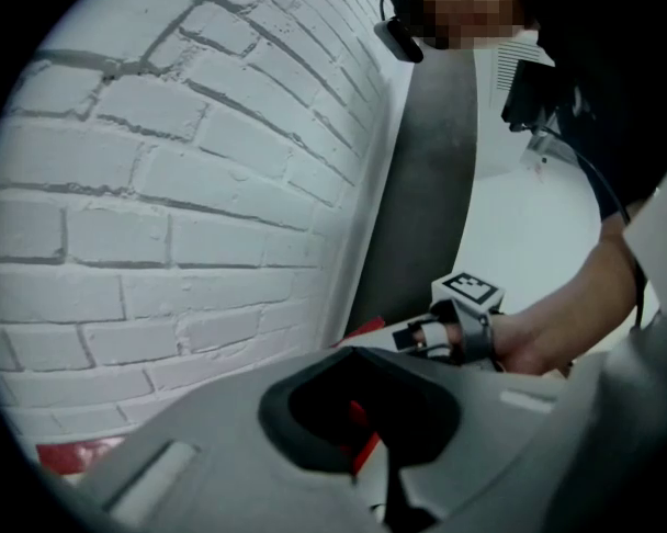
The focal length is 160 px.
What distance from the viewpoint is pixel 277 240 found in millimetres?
255

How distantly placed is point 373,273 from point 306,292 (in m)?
0.164

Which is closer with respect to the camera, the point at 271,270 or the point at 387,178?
the point at 271,270

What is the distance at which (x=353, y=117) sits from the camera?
284 mm

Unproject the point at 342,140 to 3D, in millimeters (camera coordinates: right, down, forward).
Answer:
(17, -253, 286)

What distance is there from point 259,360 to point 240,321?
0.107 meters

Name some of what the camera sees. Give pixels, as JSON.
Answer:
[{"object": "white brick wall", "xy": [188, 186]}]

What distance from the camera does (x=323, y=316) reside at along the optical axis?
16.16 inches

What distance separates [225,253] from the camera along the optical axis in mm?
197

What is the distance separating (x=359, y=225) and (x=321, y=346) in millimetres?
333

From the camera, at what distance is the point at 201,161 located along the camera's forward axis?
0.455ft

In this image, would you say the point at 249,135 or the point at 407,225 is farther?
the point at 407,225

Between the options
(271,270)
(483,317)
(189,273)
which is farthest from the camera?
(271,270)

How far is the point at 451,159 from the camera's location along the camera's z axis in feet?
0.912

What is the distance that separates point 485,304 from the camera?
4.73 inches

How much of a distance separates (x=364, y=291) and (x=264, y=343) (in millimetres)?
255

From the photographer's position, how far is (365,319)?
40.2 centimetres

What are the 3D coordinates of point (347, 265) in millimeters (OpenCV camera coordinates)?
(33, -1, 397)
